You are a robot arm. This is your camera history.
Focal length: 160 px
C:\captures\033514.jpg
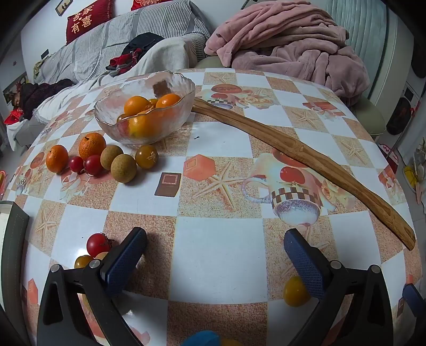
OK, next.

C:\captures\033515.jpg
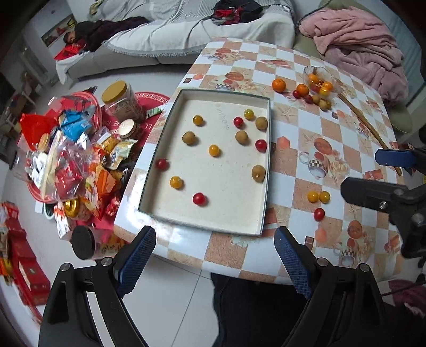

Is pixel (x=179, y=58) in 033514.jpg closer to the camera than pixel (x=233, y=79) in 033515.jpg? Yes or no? no
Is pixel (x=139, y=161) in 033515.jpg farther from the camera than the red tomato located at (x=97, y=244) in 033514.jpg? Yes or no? yes
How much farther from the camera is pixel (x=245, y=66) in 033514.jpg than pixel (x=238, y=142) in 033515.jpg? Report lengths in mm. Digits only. 123
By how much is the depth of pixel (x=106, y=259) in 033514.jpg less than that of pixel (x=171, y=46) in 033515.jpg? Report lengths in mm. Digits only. 757
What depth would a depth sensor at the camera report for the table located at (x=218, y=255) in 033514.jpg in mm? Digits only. 104
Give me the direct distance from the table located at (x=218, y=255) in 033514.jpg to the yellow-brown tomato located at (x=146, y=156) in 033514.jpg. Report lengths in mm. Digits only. 102
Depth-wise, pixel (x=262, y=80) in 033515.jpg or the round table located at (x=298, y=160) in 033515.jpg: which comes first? round table located at (x=298, y=160) in 033515.jpg
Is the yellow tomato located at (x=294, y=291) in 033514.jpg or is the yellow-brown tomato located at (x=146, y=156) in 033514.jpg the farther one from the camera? yellow-brown tomato
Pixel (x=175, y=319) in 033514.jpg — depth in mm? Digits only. 76
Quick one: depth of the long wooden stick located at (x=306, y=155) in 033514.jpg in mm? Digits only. 151
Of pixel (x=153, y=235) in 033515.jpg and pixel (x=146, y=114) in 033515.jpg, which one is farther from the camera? pixel (x=146, y=114) in 033515.jpg
